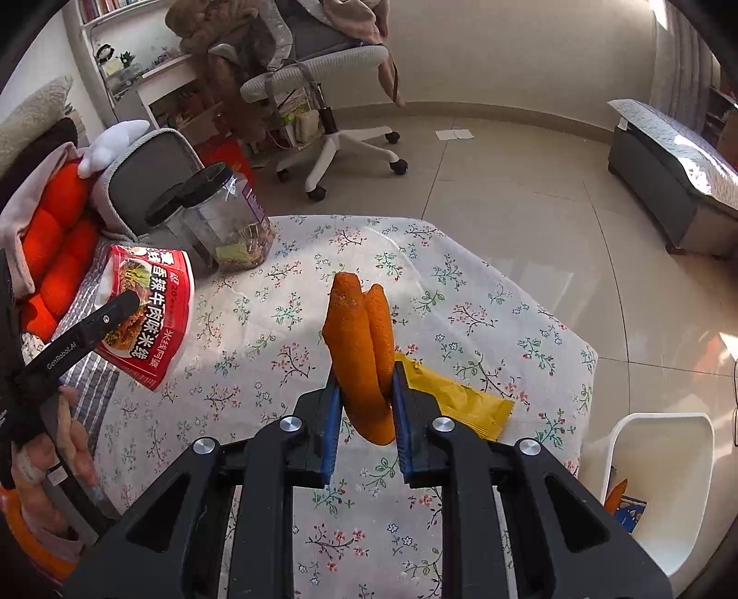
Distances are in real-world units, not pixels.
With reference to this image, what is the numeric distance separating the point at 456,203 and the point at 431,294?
604mm

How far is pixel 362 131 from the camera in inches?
41.69

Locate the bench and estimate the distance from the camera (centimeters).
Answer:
(286, 314), 35.7 centimeters

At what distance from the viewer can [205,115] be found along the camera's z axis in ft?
3.429

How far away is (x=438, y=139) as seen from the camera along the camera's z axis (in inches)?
44.28

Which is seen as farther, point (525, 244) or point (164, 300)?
point (525, 244)

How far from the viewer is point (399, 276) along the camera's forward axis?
354 mm

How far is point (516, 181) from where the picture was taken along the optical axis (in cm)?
85.0

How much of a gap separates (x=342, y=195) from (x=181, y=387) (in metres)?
0.836

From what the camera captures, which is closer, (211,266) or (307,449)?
(307,449)

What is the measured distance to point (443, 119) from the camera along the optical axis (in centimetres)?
127.8

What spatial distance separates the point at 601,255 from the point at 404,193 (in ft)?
2.170

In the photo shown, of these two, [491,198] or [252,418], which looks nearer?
[252,418]

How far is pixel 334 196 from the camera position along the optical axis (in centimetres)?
97.4

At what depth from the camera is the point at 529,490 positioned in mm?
49

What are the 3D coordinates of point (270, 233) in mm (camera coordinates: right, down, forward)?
(-166, -115, 454)

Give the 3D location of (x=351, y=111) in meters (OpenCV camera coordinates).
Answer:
(-0.108, -1.175, 1.480)

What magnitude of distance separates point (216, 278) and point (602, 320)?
815 millimetres
